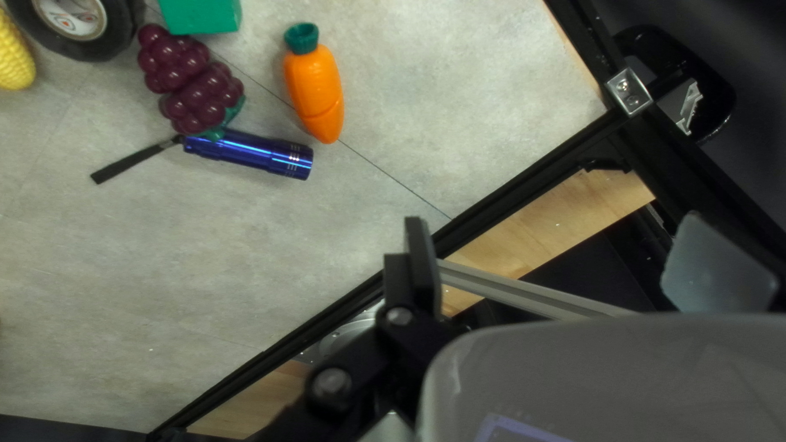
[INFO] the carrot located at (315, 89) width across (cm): 3.3
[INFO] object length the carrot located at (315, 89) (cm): 7.9
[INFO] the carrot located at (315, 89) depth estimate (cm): 27.1
